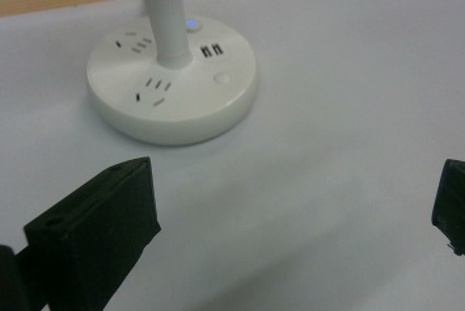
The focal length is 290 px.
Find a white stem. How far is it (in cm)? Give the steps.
Position in the image: (169, 33)
Opposite edges: (154, 35), (186, 30)
Size in the image = sqrt((186 - 154)^2 + (35 - 30)^2) = 32 px
True size: about 2.0 cm
Distance from the camera = focal length * true size / size in the image = 290 * 2.0 / 32 = 18.1 cm
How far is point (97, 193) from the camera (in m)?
0.067
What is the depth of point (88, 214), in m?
0.061
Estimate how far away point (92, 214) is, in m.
0.062
